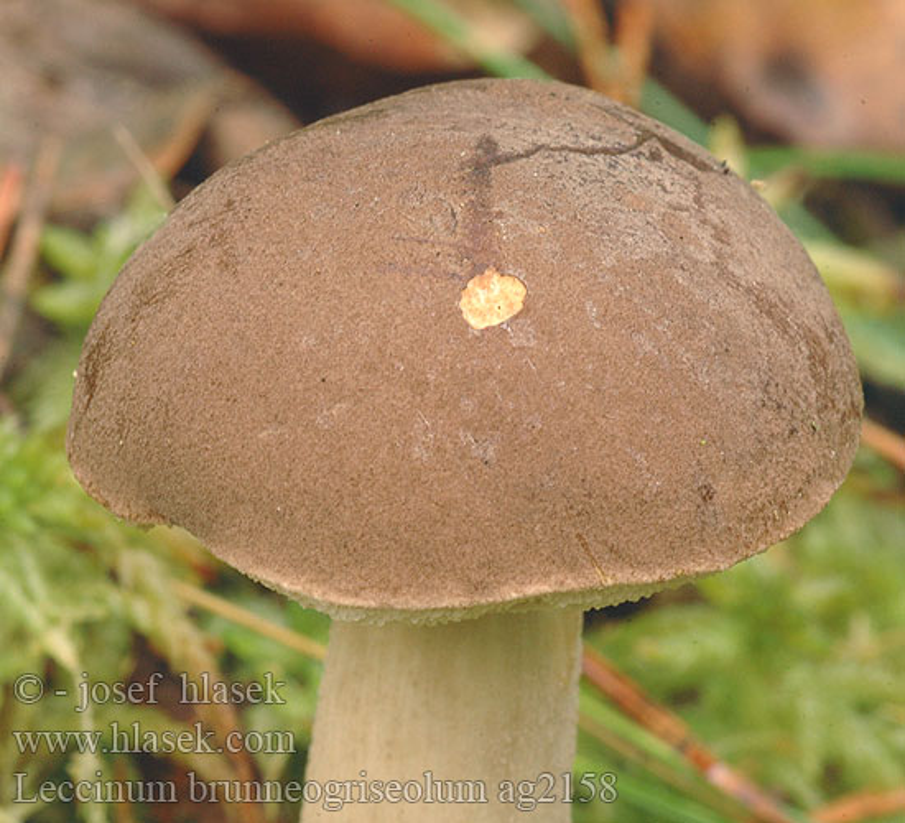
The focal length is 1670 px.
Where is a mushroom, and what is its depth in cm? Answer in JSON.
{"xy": [469, 409], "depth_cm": 15.2}
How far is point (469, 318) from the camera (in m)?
0.155
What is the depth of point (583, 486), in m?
0.151
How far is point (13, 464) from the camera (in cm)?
22.3
